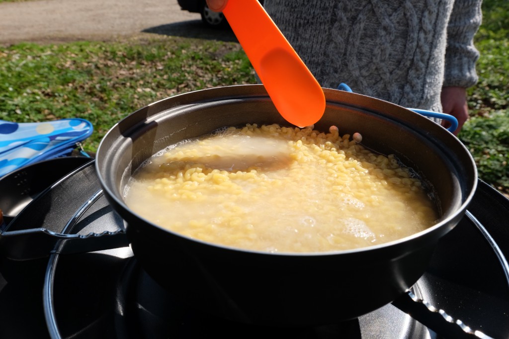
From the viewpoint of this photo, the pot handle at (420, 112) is 39.6 cm away.
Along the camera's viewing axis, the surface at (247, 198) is 36.9 cm out.
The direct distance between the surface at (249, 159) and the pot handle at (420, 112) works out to 13.0 cm.
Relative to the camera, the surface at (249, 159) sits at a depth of 43.1 cm.
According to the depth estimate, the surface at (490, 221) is 39.5 cm from the camera.
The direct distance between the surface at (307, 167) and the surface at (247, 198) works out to 6.5 cm.
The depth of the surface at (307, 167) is 41.3 cm.
